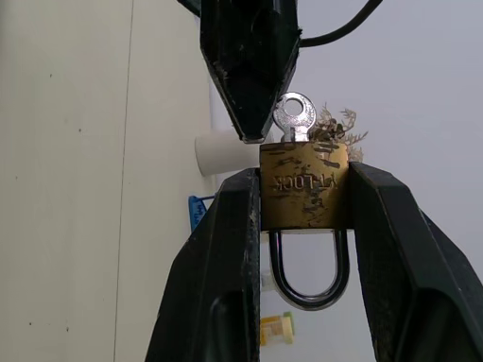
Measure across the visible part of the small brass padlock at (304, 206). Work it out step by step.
Real span ≈ 6.0 cm
Endpoints: (302, 94), (306, 309)
Apparent span = √((306 − 302)² + (309 − 94)²) = 215 px
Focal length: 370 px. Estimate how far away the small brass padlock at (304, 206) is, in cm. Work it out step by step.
Depth = focal length × real span ÷ apparent span = 370 × 6.0 ÷ 215 = 10.3 cm
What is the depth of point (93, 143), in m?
0.297
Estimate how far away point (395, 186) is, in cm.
8.2
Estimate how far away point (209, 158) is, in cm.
56.7
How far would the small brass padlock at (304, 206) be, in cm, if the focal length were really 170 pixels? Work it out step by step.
Depth = focal length × real span ÷ apparent span = 170 × 6.0 ÷ 215 = 4.7 cm
